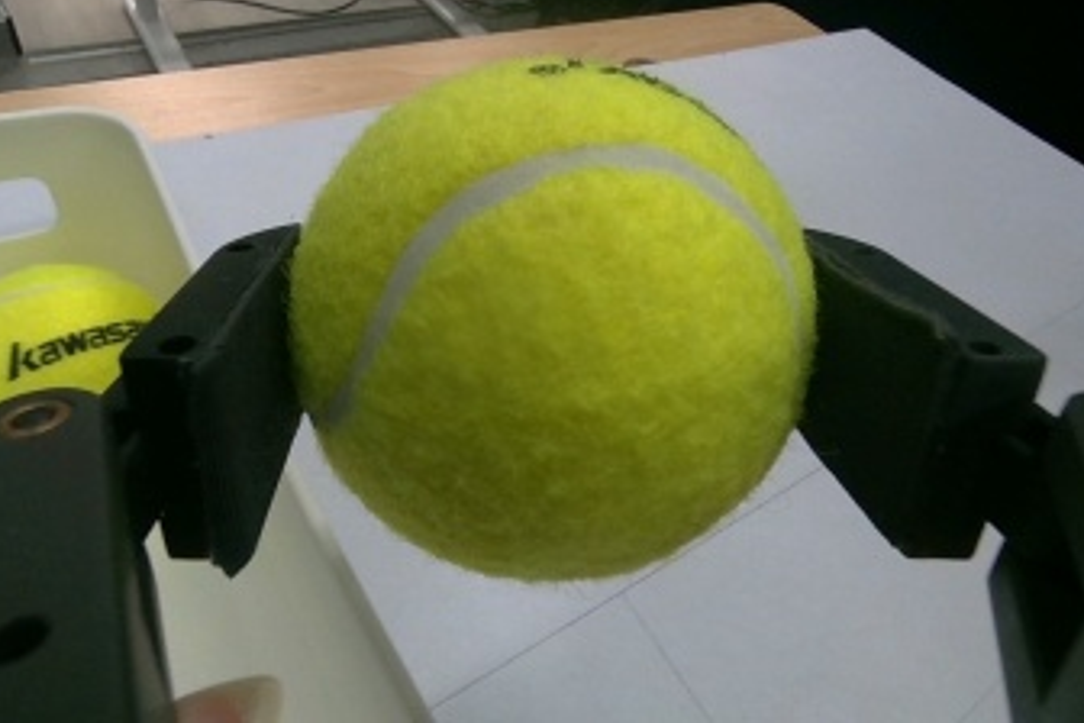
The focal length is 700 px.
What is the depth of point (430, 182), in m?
0.064
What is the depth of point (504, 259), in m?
0.060
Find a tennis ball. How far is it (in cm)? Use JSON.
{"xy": [556, 285], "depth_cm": 5.9}
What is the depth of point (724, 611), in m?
0.245
